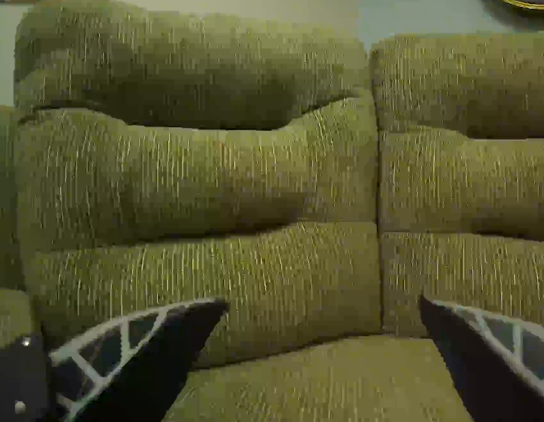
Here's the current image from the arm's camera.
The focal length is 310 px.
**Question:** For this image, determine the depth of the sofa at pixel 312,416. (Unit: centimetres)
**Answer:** 33.0

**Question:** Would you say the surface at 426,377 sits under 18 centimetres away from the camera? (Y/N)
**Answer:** N

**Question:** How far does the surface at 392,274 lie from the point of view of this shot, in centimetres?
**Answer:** 57.2

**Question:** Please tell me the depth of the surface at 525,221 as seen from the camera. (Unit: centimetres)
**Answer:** 48.6

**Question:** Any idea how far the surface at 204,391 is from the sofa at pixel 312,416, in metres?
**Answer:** 0.150

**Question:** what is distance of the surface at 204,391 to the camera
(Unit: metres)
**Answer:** 0.396

